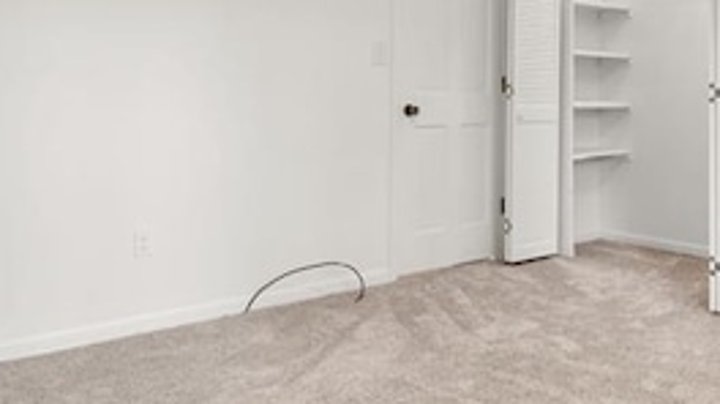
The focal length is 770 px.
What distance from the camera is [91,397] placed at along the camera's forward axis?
284cm

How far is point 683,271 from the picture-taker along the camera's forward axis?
422 centimetres

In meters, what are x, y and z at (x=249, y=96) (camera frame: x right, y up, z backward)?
(-0.48, 0.50, -3.70)

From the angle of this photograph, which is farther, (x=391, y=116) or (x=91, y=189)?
(x=391, y=116)

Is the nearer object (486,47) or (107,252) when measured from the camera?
(107,252)

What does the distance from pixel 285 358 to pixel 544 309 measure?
121 centimetres

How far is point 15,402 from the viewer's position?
283 cm

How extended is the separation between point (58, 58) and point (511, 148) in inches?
94.2

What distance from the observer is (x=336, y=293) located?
403 cm

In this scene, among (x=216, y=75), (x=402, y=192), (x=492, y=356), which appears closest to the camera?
(x=492, y=356)

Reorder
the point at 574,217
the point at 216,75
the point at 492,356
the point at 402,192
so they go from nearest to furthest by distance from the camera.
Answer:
the point at 492,356 → the point at 216,75 → the point at 402,192 → the point at 574,217

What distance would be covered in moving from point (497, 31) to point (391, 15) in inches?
31.9

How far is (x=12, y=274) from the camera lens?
3252mm

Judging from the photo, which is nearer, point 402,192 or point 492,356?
point 492,356

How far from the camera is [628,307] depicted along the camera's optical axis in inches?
140

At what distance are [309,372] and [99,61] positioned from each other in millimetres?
1503

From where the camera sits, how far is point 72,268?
3375 millimetres

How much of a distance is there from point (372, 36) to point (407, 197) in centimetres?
90

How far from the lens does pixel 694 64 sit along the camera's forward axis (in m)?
4.68

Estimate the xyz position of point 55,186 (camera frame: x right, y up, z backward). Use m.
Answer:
(-1.12, 0.08, -3.30)

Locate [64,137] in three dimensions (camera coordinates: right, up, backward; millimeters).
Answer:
(-1103, 273, -3287)

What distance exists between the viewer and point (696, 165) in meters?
4.70

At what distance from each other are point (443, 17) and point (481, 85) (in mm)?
485
